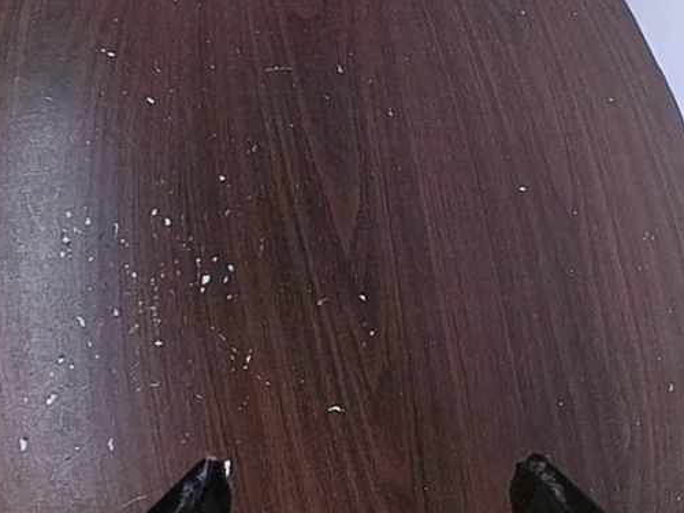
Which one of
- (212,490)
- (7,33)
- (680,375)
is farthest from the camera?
(680,375)

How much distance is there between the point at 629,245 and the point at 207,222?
0.33 m

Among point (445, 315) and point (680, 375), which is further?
point (680, 375)

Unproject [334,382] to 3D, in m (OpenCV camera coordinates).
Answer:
(-0.005, 0.071, 0.256)

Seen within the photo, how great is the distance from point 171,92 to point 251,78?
5.4cm

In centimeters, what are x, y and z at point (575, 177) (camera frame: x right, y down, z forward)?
(19.1, -6.4, 34.4)

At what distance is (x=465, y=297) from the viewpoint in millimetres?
290

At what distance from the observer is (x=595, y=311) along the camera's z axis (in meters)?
0.32

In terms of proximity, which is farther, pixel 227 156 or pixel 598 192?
pixel 598 192

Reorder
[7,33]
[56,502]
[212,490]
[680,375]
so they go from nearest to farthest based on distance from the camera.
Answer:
[212,490] < [56,502] < [7,33] < [680,375]

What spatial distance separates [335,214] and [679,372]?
33.3 cm

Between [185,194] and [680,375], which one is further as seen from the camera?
[680,375]

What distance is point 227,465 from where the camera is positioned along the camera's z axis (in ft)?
0.75

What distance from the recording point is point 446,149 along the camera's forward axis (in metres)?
0.32

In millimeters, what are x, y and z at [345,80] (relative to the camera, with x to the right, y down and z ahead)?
(2, -123, 308)

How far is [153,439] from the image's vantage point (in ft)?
0.73

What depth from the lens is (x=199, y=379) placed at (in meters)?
0.24

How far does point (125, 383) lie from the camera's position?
0.23 metres

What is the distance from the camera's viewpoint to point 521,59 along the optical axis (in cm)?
36.3

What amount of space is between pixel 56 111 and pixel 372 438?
10.99 inches

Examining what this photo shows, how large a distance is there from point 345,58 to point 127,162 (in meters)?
0.17

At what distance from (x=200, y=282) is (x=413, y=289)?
0.416 feet

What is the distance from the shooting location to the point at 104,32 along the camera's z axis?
0.885 ft
